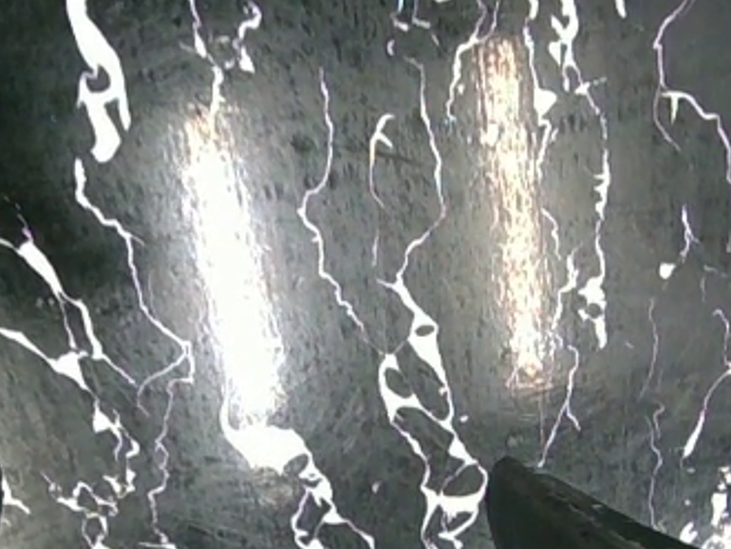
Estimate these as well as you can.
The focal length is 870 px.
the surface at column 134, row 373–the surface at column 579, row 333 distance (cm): 16
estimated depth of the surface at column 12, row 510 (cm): 25
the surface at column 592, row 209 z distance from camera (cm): 31
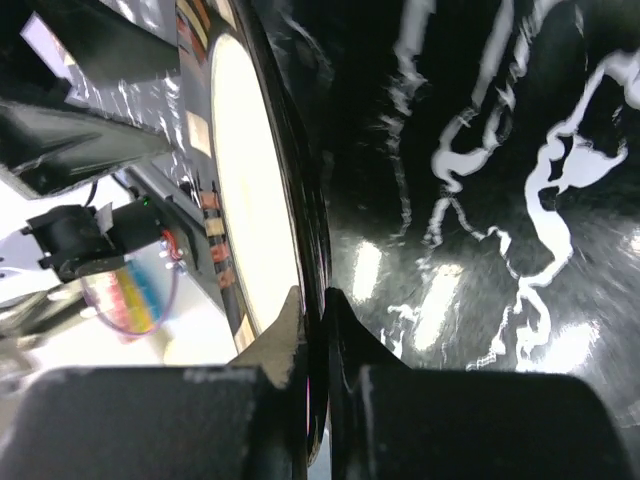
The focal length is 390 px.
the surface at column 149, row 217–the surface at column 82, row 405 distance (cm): 54
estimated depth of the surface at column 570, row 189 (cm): 14
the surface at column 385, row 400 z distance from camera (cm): 4
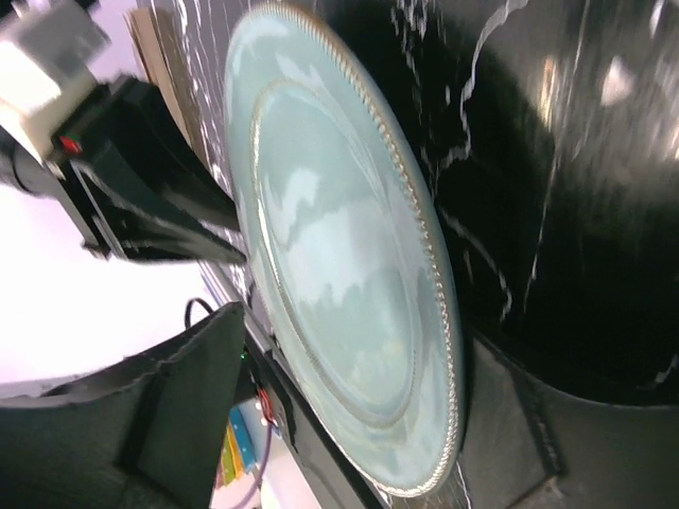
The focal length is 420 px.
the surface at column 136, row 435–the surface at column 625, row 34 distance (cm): 12
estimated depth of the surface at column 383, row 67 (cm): 14
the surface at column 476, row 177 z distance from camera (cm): 12
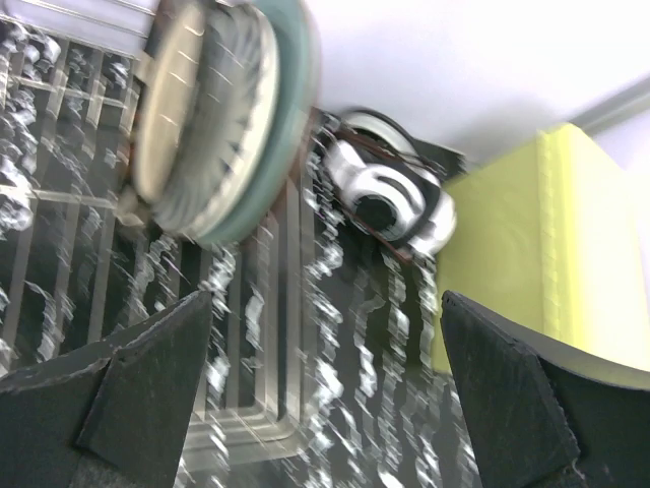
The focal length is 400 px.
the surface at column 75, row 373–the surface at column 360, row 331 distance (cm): 43
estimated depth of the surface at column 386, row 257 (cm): 53
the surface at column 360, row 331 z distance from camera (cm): 49
